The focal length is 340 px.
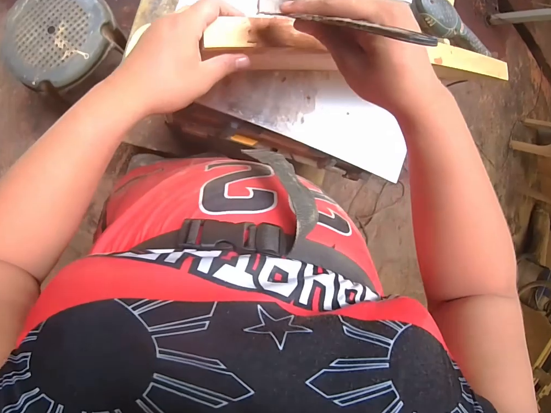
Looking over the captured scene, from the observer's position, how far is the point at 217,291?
0.20 meters

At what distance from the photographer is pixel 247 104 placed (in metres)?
0.51

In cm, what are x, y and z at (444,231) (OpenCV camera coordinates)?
(16.0, 2.4, 28.8)

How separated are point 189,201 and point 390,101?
19.2 cm

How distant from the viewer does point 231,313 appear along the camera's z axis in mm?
191

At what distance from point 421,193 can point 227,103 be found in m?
0.32

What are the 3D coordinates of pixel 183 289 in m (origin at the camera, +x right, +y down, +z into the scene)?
(-0.053, 0.049, 0.187)

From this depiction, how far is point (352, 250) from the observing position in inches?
11.72

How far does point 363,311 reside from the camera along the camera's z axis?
0.22 m

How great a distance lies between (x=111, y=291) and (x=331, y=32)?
0.24 metres

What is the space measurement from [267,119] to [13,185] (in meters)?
0.39

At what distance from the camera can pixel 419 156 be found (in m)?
0.28

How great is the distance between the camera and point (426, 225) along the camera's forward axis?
31.2cm

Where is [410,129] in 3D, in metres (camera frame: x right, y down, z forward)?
(0.120, -0.066, 0.275)

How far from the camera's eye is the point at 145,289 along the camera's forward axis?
0.574 feet

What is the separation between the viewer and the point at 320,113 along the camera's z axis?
557 millimetres
